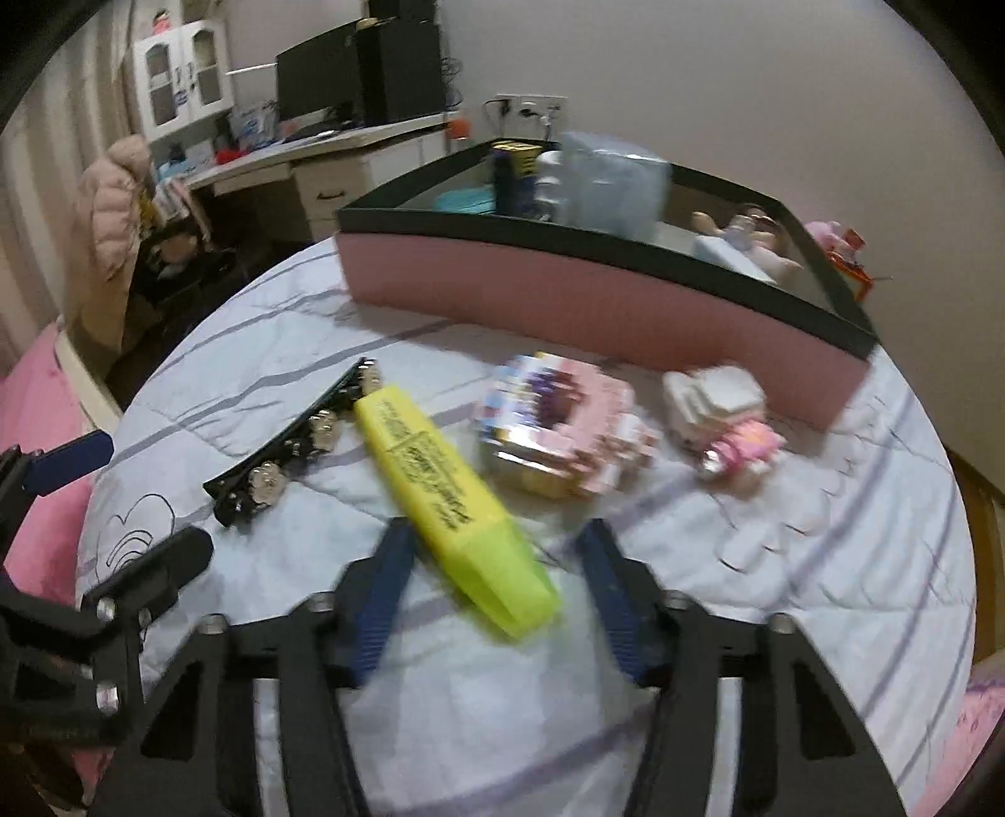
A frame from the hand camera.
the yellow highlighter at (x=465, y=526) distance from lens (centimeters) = 10.7
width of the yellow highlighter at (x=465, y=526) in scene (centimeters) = 2.4
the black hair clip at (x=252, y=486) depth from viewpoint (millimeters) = 119
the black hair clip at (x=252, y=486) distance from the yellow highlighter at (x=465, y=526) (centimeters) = 8.0
